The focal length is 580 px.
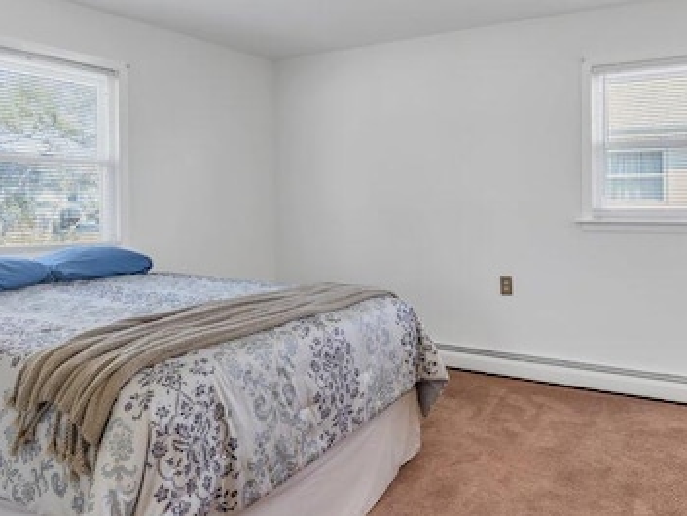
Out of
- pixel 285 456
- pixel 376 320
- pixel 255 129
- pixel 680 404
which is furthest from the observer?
pixel 255 129

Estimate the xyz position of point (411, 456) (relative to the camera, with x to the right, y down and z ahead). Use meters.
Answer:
(0.31, 0.87, 2.64)

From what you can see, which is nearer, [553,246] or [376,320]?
[376,320]

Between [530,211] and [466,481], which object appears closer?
[466,481]

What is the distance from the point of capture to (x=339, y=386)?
6.91ft

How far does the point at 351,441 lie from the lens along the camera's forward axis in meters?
2.21

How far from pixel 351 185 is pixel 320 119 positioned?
1.96 ft

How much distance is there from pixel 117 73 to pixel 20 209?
1.00 meters

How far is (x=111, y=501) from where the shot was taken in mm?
1427

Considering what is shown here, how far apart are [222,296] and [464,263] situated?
6.23 ft

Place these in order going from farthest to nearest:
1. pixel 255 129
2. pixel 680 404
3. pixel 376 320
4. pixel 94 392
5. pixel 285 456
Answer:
pixel 255 129, pixel 680 404, pixel 376 320, pixel 285 456, pixel 94 392

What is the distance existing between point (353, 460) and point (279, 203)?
2937 mm

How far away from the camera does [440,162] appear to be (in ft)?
13.0

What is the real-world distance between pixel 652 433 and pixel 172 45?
3.71m

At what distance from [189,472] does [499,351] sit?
270 cm

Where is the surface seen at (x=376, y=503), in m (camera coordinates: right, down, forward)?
(0.14, 0.93, 2.30)

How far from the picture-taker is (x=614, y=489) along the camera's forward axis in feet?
7.60

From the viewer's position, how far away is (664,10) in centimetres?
308

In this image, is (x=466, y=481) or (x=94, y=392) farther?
(x=466, y=481)

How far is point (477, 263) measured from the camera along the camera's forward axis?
3893mm

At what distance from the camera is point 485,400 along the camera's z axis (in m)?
3.37

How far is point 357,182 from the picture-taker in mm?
4392

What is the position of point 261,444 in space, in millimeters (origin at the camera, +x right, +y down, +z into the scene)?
(-227, 531, 1746)
